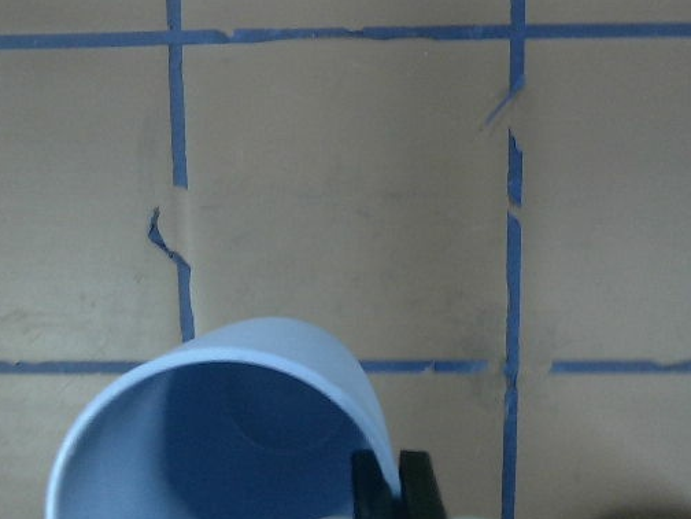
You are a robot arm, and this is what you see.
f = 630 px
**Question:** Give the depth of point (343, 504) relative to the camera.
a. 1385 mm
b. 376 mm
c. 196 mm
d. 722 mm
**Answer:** c

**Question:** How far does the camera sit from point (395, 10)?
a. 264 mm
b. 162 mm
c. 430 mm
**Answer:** c

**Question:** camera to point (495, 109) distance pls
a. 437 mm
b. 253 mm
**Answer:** a

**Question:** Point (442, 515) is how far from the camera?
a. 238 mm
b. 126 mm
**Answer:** b

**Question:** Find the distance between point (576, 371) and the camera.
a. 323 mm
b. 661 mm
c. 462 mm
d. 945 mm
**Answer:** c

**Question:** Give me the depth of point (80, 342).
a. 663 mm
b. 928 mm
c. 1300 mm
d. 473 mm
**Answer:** d

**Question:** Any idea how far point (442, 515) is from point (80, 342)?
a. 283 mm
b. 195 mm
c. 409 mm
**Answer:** c

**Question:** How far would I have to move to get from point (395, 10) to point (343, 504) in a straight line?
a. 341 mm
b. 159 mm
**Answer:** a

